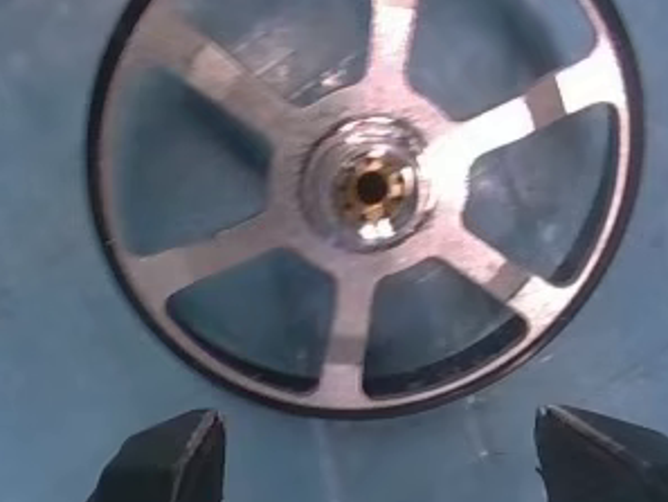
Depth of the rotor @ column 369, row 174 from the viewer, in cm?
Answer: about 12.8 centimeters
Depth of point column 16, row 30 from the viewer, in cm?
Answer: about 15.3 centimeters
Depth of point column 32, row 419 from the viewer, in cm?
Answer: about 16.0 centimeters
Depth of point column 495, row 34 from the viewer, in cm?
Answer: about 15.6 centimeters
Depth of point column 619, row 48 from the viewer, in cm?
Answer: about 12.8 centimeters
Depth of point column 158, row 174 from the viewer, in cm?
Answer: about 15.6 centimeters
